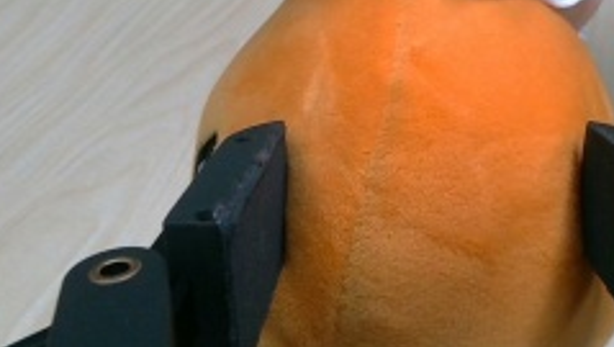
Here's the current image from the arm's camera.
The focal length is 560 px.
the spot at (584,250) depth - 0.09 metres
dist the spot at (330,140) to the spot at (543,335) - 0.05 metres
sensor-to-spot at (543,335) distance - 0.09 metres
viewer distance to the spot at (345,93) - 0.09 metres
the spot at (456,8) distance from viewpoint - 0.10 metres
